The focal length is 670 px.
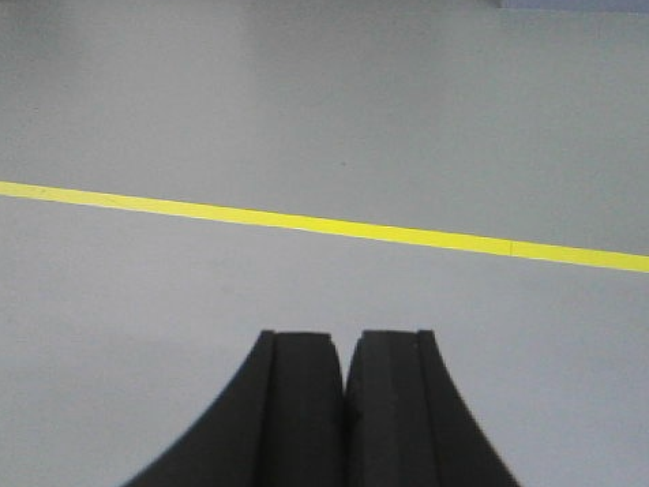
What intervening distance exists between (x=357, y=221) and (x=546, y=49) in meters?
1.105

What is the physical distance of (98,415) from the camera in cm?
120.1

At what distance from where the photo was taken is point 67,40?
263.0 centimetres

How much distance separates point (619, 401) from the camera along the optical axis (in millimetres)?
1129

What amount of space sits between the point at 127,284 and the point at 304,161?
0.584 metres

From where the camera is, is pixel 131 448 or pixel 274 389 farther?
pixel 131 448

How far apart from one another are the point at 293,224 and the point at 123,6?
1.820 meters

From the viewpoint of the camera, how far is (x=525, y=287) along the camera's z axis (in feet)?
4.452

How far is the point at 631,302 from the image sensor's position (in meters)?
1.298

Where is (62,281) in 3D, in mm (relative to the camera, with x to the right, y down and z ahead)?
(-563, 80, 1487)

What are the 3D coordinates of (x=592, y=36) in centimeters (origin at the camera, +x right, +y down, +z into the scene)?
(92.9, -72.0, 228.2)

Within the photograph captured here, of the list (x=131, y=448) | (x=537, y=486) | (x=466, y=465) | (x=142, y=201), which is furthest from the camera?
(x=142, y=201)

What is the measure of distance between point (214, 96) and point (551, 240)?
1.190 metres

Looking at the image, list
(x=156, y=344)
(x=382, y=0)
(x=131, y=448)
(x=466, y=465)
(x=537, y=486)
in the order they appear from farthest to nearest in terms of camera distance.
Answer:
(x=382, y=0)
(x=156, y=344)
(x=131, y=448)
(x=537, y=486)
(x=466, y=465)

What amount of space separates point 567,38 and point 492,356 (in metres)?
1.493

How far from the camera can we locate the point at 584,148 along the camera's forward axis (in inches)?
68.37

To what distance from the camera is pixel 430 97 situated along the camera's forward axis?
202.9cm

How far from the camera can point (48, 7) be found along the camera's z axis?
9.684ft

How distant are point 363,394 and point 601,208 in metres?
1.564

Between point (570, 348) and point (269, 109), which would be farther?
point (269, 109)

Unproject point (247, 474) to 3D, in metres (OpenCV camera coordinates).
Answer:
(-0.010, 0.031, 0.094)

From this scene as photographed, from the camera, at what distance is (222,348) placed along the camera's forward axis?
1.295 m

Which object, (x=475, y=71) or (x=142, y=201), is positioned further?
(x=475, y=71)
